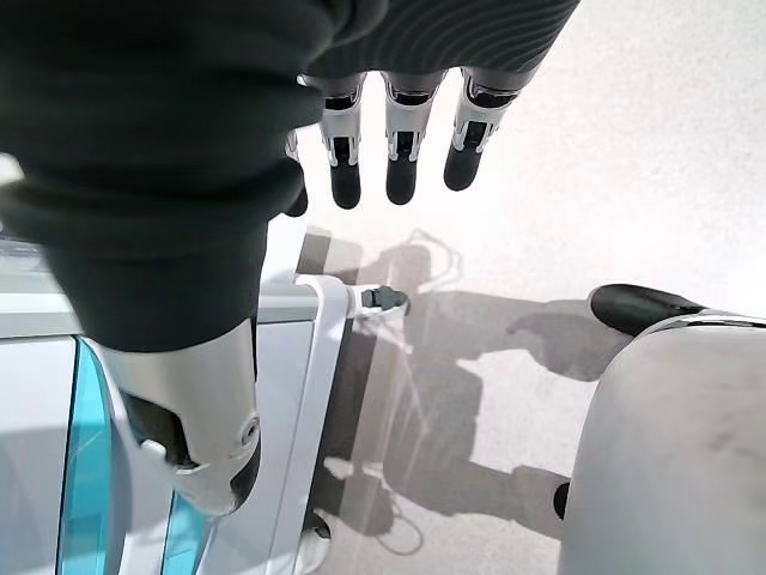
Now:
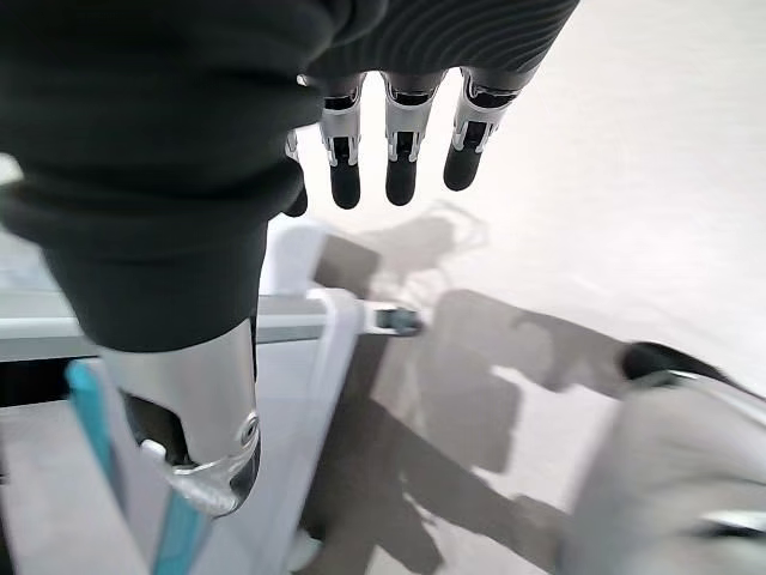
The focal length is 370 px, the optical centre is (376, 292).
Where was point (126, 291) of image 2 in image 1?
on the gripper
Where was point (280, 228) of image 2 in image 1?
hidden
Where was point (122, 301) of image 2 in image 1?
on the gripper
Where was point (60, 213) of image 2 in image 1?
on the gripper
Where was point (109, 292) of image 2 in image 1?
on the gripper
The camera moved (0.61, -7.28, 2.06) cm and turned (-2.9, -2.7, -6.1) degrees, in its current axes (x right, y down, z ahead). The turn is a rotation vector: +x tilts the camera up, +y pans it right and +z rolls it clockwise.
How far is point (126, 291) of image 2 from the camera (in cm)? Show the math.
In image 1: it moves with the camera, so can't triangulate
Estimated depth ≈ 5.2 cm
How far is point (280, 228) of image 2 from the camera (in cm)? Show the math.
In image 1: hidden, so can't triangulate
Estimated depth ≈ 54.7 cm
